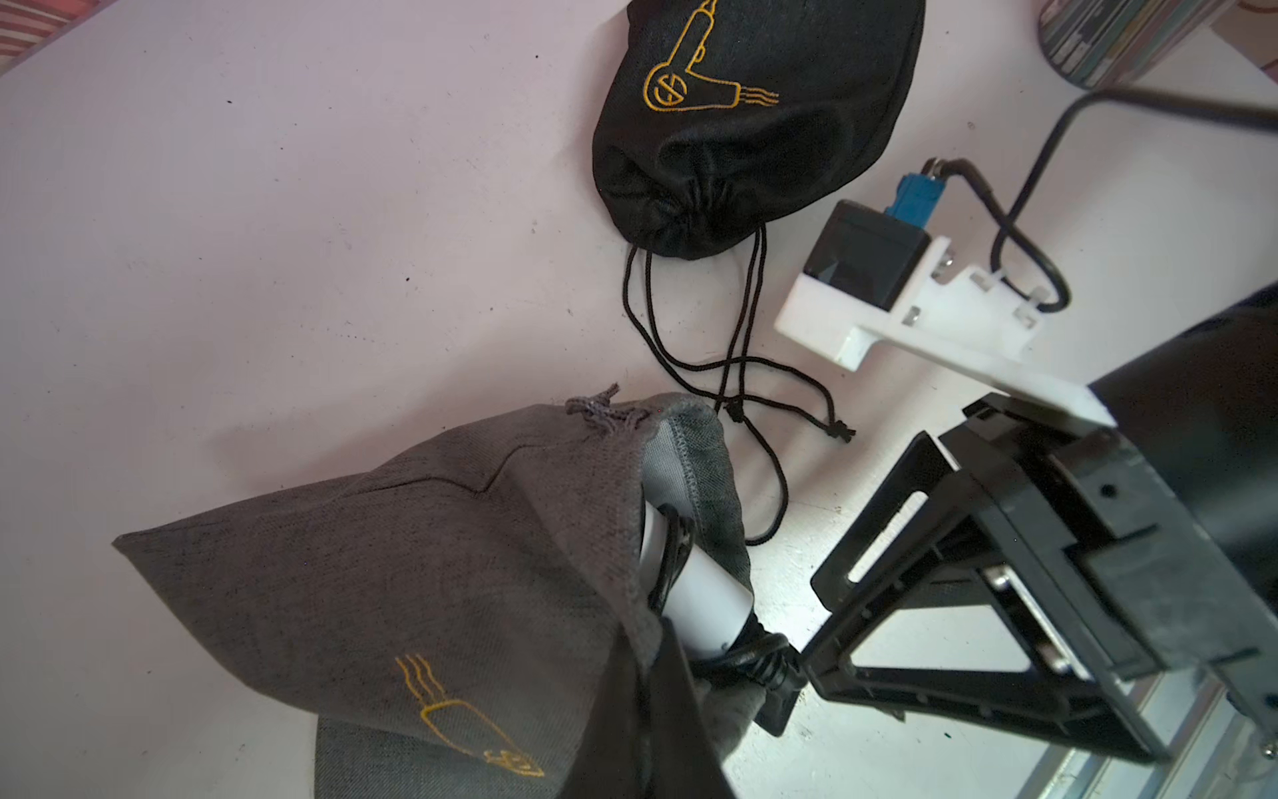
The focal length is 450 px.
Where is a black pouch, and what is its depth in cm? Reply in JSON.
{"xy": [756, 95], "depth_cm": 23.8}
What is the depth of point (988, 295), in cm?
14.0
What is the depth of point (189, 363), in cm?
25.3
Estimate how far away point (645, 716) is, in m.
0.072
